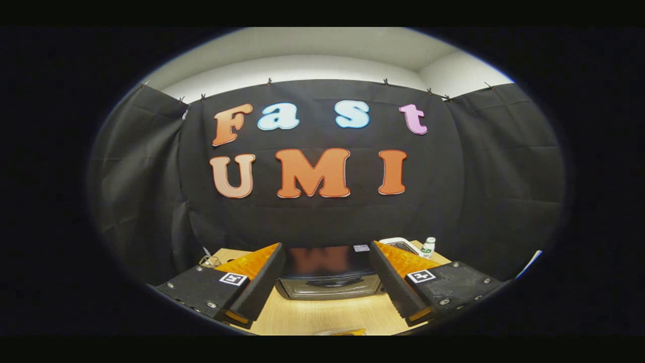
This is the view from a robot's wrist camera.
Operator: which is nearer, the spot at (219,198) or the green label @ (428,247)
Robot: the green label @ (428,247)
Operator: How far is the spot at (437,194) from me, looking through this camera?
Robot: 883 millimeters
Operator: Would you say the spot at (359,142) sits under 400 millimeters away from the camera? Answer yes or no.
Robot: no
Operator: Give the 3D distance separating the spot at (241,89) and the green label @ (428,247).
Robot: 1444 millimeters
